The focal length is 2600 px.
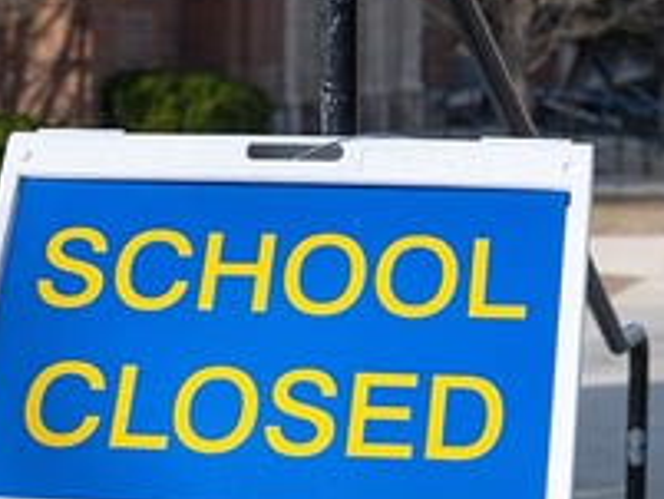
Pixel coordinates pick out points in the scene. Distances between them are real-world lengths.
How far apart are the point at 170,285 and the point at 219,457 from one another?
35cm

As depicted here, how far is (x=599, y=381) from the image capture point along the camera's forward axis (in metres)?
13.7

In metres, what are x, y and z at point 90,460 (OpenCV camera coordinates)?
(-0.42, 0.37, 4.58)

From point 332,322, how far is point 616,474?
6662 mm

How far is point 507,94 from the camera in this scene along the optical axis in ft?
18.8

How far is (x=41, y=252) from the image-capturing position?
4.76 metres

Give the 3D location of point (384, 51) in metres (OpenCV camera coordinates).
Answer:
(0.87, -3.27, 42.81)

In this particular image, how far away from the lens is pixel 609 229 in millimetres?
26819

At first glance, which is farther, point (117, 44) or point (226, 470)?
point (117, 44)

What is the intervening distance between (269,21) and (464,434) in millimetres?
31322

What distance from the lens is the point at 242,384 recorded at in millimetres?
4595

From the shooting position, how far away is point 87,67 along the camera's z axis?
30.8 m

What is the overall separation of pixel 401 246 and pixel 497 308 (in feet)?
0.71

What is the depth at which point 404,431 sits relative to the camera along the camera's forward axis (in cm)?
450

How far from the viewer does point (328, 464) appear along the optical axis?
4.50 m

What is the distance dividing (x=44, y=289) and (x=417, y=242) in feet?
2.26

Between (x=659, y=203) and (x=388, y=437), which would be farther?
(x=659, y=203)

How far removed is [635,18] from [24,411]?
1315 inches

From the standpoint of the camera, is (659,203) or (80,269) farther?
(659,203)

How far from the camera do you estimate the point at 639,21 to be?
1500 inches

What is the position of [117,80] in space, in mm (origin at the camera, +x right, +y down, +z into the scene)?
(-2574, -2020, 31108)
